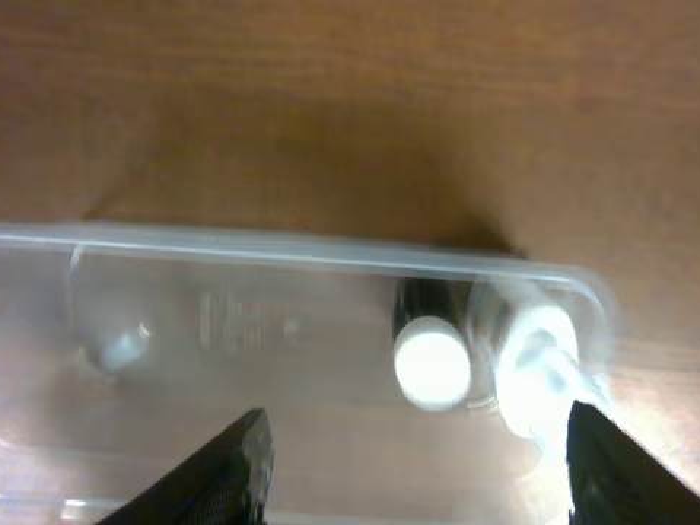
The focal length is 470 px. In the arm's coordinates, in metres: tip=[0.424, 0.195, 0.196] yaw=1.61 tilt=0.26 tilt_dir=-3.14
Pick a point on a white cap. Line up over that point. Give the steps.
White cap: at (429, 358)
Going straight down, the gripper lands at: (400, 261)
Gap right in the image ≈ 0.011 m
Gap up in the image ≈ -0.019 m
Image right, in the arm's axes = (cos(yaw), sin(yaw)) = (cos(1.61), sin(1.61)) = (-0.039, 0.999)
Image up, in the arm's axes = (-sin(yaw), cos(yaw)) = (-0.999, -0.039)
Move = gap right × image right + gap up × image up = 0.011 × (-0.039, 0.999) + (-0.019) × (-0.999, -0.039) = (0.019, 0.012) m
Goal = tip + move = (0.424, 0.195) + (0.019, 0.012) = (0.443, 0.207) m
Distance to move = √(0.019² + 0.012²) = 0.022 m
Lined up already (within 0.02 m)? 0.022 ≥ 0.02, so no
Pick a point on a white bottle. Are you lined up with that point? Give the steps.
White bottle: at (537, 365)
Going straight down, the gripper lands at: (400, 261)
Gap right in the image ≈ 0.055 m
Gap up in the image ≈ -0.022 m
Image right, in the arm's axes = (cos(yaw), sin(yaw)) = (cos(1.61), sin(1.61)) = (-0.039, 0.999)
Image up, in the arm's axes = (-sin(yaw), cos(yaw)) = (-0.999, -0.039)
Move = gap right × image right + gap up × image up = 0.055 × (-0.039, 0.999) + (-0.022) × (-0.999, -0.039) = (0.020, 0.056) m
Goal = tip + move = (0.424, 0.195) + (0.020, 0.056) = (0.444, 0.251) m
Distance to move = √(0.020² + 0.056²) = 0.059 m
Lined up (within 0.02 m)? 0.059 ≥ 0.02, so no
